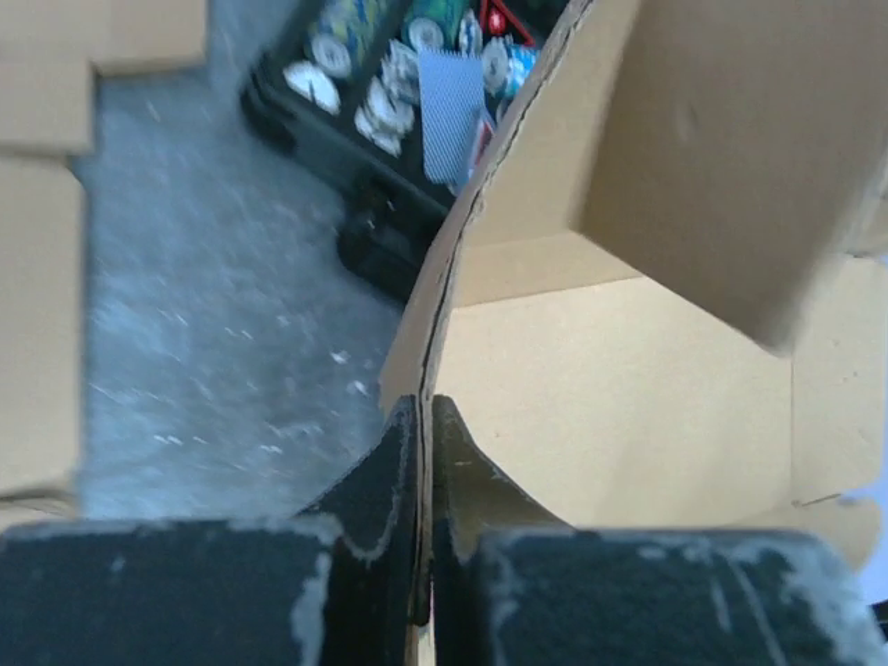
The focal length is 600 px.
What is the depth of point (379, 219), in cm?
40.8
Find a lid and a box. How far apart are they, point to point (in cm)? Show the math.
Lid: pixel (308, 79), depth ≈ 39.2 cm
Box: pixel (647, 325), depth ≈ 34.4 cm
Difference in the image plane ≈ 26.1 cm
Depth difference = 39.2 - 34.4 = 4.8 cm
Straight-line distance = sqrt(difference in the image plane^2 + depth difference^2) = sqrt(26.1^2 + 4.8^2) = 26.5 cm
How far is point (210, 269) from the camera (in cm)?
37.7
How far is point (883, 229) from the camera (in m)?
0.388
